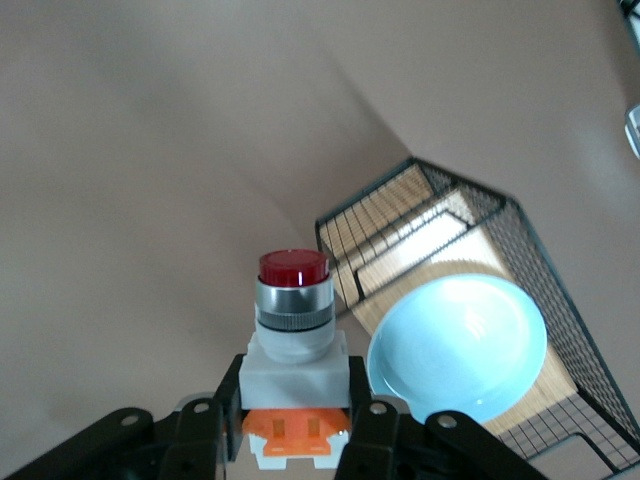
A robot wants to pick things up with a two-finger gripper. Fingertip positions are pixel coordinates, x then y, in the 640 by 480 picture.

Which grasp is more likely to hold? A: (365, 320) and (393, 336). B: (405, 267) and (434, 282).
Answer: A

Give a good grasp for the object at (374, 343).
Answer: [[376, 302], [400, 315]]

